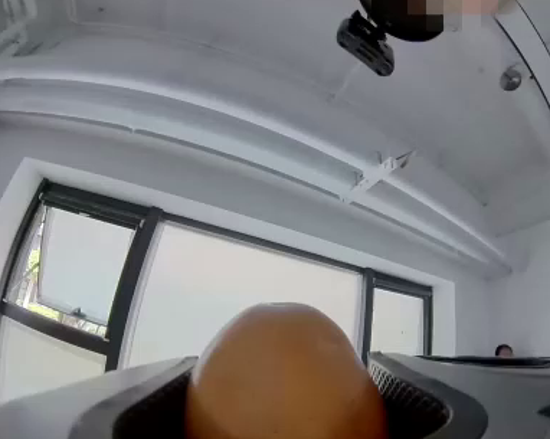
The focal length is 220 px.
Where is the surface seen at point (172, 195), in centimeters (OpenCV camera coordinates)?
(-54.2, -13.8, 111.1)

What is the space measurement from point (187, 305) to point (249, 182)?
83.4 centimetres

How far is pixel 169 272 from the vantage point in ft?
4.10

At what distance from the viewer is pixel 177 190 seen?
3.691ft

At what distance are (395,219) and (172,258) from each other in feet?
4.94

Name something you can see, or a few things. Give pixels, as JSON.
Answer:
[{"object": "food", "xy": [287, 428]}]

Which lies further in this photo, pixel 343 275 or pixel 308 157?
pixel 343 275

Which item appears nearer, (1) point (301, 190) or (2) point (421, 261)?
(1) point (301, 190)

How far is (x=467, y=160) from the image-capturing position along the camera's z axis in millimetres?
1825

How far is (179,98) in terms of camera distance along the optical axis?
2.690ft

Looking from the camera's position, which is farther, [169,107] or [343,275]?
[343,275]

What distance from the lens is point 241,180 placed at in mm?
1271

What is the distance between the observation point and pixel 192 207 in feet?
3.99

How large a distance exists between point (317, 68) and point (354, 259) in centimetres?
152.9

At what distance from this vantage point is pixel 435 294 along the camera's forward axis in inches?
70.85

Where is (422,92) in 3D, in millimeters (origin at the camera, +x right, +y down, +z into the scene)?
(1158, -1066, 1458)

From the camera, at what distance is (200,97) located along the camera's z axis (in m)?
0.81

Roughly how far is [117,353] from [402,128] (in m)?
2.73
